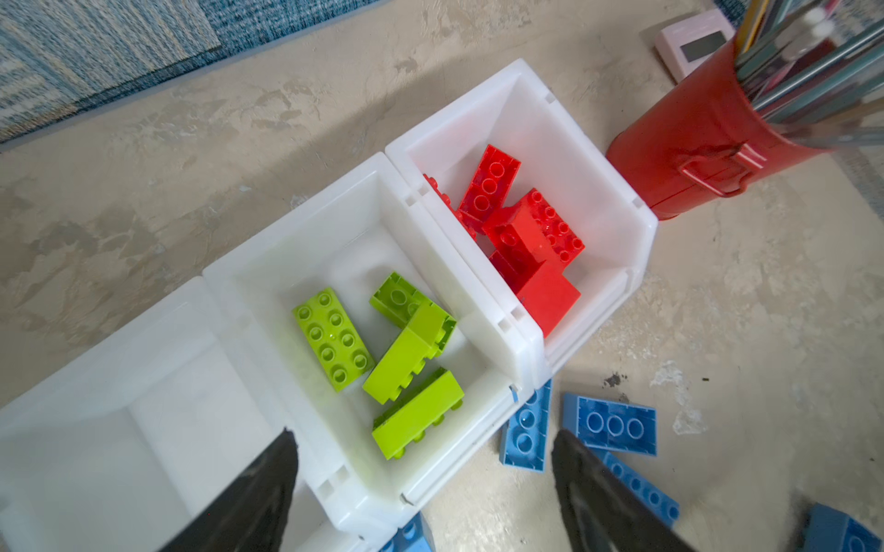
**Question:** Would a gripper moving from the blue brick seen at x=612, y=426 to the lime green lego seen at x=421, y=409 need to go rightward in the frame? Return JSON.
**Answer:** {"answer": "no"}

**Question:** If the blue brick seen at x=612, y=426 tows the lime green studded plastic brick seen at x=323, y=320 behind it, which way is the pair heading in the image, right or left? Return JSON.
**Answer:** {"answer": "right"}

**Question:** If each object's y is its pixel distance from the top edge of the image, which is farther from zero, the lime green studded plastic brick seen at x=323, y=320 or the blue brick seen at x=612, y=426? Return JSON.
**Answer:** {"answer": "the blue brick"}

